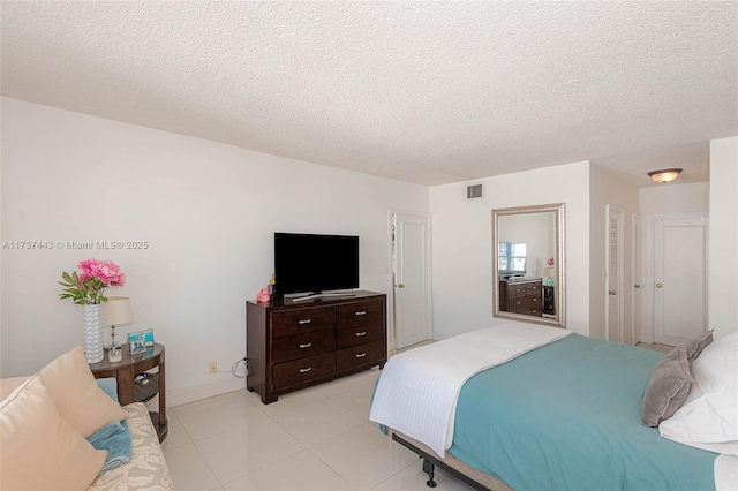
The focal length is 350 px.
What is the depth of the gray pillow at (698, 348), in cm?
200.6
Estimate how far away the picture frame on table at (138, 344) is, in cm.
266.0
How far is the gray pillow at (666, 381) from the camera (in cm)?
154.1
